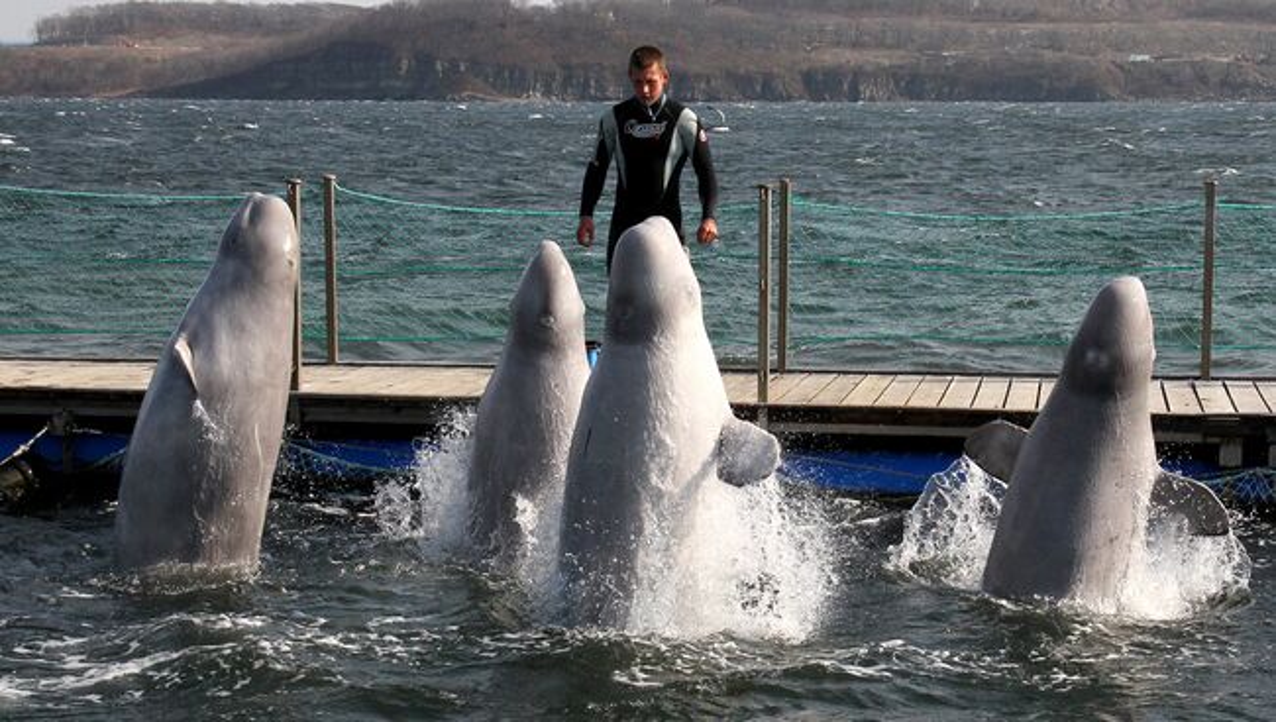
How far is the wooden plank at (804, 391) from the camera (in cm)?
1361.7
